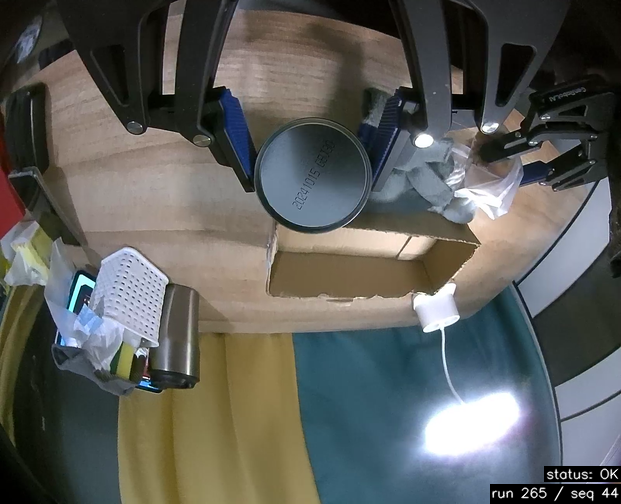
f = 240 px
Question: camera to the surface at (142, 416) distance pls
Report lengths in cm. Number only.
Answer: 31.6

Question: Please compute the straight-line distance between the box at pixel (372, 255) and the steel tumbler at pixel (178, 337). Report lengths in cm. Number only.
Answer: 31.5

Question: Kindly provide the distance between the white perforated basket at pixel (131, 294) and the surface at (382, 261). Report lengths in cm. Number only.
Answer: 35.9

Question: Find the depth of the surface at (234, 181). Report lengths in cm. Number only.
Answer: 22.9

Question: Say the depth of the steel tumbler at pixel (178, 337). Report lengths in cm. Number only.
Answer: 29.8

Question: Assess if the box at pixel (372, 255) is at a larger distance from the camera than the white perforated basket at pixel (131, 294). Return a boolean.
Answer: True

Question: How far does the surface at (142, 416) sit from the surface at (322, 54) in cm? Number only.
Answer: 66.0

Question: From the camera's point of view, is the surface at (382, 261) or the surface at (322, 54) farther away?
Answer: surface at (382, 261)

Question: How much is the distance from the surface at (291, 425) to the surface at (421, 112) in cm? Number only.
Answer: 52.9

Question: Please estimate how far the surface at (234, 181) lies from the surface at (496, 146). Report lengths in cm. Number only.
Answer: 24.2

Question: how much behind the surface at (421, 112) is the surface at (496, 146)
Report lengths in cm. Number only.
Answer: 6.4

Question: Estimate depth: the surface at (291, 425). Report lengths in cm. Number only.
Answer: 39.3

